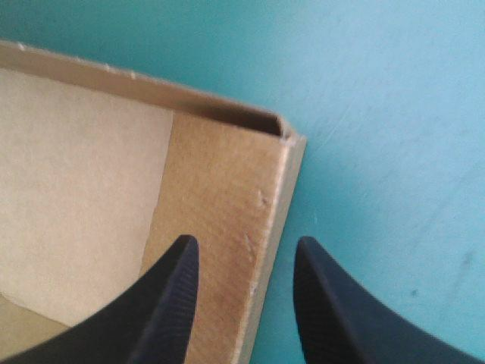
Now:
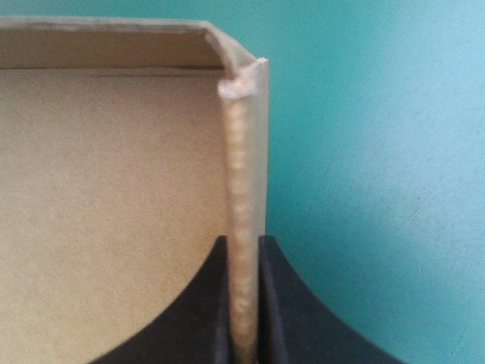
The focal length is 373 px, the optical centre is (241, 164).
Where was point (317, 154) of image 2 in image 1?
[196, 70]
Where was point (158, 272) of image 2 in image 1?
out of view
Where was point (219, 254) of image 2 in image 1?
on the gripper
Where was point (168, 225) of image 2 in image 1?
out of view
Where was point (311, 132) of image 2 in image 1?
[187, 38]
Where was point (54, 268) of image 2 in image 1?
out of view
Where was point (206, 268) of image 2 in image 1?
on the gripper
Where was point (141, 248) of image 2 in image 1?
out of view
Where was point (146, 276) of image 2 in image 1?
out of view
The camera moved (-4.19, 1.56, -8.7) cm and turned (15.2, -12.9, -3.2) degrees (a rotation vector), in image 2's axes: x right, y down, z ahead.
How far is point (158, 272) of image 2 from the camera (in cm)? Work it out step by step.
Match in image 1: out of view, so can't triangulate
Depth ≈ 18.2 cm
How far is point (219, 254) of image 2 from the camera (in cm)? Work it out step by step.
Match in image 1: it moves with the camera, so can't triangulate
Depth ≈ 10.3 cm
